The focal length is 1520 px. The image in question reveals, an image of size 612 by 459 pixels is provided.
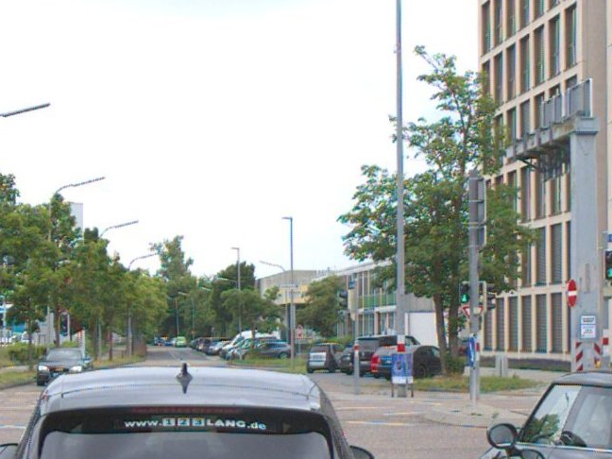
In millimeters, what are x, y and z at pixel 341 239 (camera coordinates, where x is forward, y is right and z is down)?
(60723, 1393, 403)

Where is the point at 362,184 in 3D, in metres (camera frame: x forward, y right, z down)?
(57.85, 2.09, -1.59)

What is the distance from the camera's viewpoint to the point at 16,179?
5584 cm

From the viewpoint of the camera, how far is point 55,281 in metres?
66.6

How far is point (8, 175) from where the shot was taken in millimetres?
55772

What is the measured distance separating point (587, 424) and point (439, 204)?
4972 centimetres

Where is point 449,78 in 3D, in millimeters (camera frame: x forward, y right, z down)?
(58455, 5338, -5378)

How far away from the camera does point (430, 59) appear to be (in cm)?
5837

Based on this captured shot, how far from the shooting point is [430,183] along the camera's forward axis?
57.7 m

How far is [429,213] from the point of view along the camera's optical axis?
188 ft

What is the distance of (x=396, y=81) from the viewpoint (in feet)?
155

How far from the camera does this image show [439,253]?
56.6m

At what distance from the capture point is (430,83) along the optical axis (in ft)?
193
